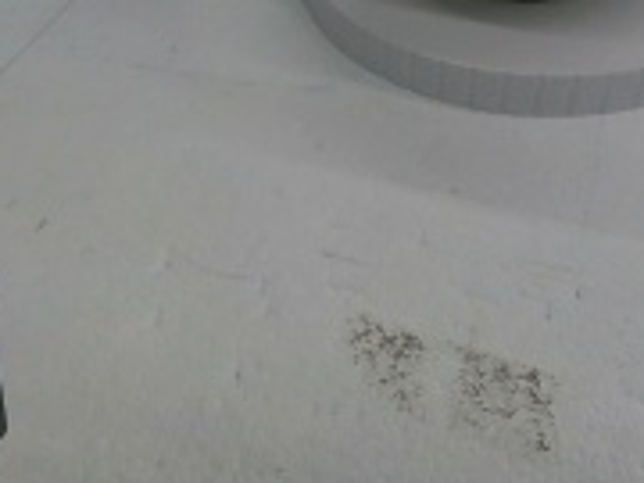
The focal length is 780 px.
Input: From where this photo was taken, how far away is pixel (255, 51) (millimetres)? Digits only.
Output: 273
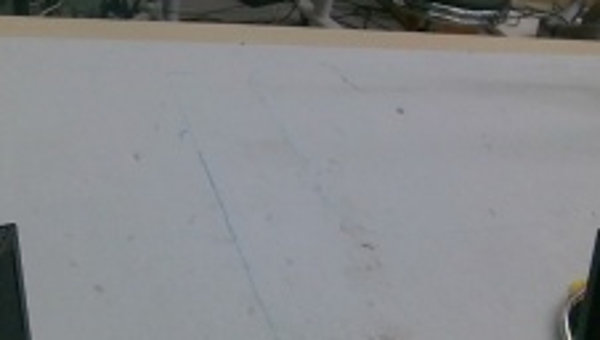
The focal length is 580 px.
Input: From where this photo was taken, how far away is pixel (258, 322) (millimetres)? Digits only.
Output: 220
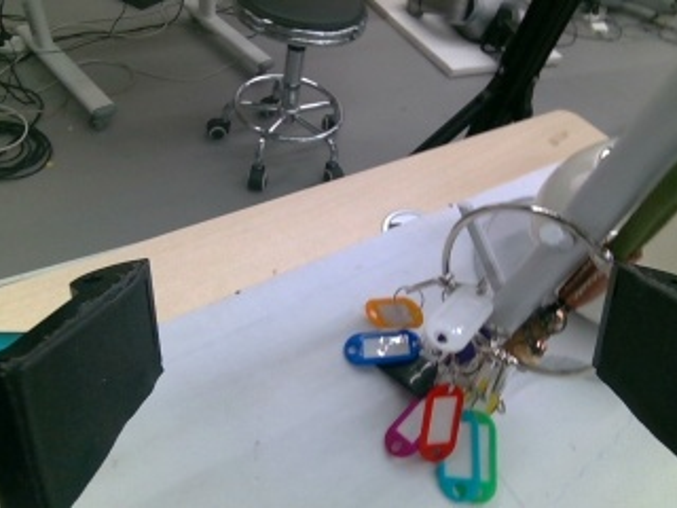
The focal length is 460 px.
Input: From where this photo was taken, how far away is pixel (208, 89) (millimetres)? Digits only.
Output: 1513
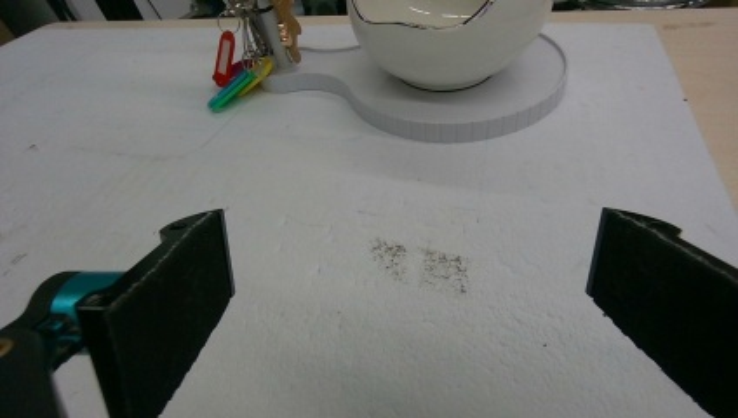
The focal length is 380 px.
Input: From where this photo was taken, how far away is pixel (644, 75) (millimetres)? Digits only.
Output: 274
